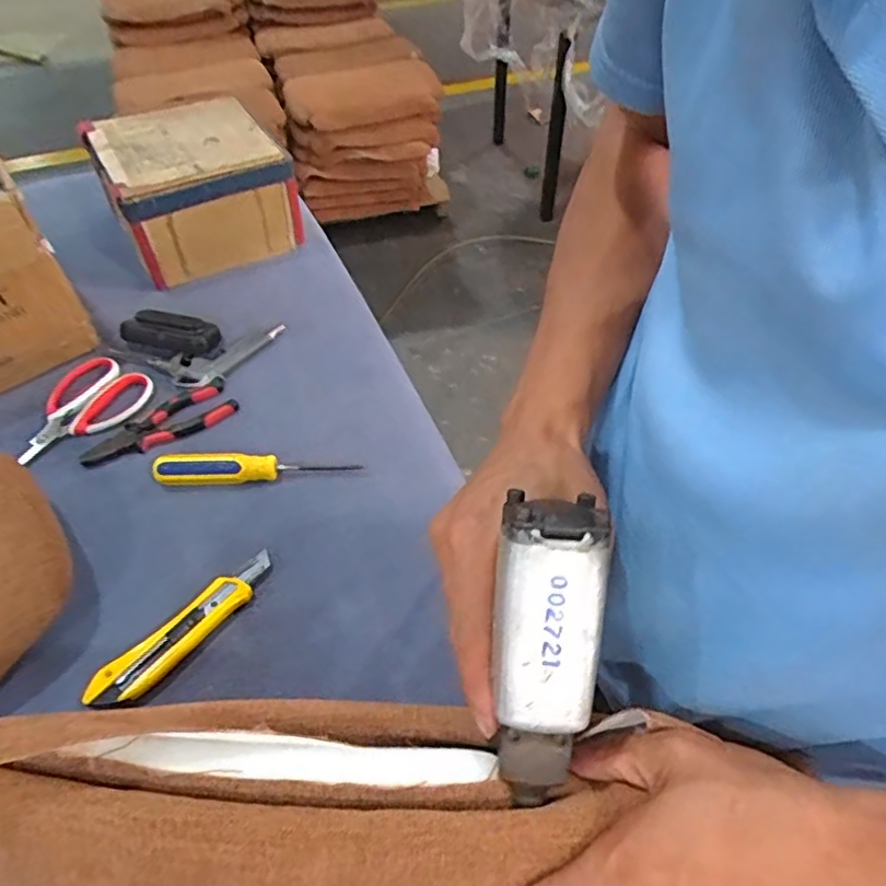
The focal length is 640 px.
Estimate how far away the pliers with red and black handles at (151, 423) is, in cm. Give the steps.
Edge pixels: (79, 462), (224, 390)
True size across the line of sight ≈ 16.8 cm
Size in pixels = √((224 − 79)² + (462 − 390)²) = 162 px
Distance = focal length × true size ÷ size in pixels = 640 × 16.8 ÷ 162 = 66.4 cm
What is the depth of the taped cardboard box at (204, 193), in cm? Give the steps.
Edge pixels: (112, 210), (290, 156)
True size across the line of sight ≈ 25.0 cm
Size in pixels = √((290 − 112)² + (210 − 156)²) = 186 px
Distance = focal length × true size ÷ size in pixels = 640 × 25.0 ÷ 186 = 86.0 cm
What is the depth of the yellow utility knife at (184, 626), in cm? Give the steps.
Edge pixels: (84, 706), (271, 559)
True size across the line of sight ≈ 19.5 cm
Size in pixels = √((271 − 84)² + (706 − 559)²) = 238 px
Distance = focal length × true size ÷ size in pixels = 640 × 19.5 ÷ 238 = 52.4 cm
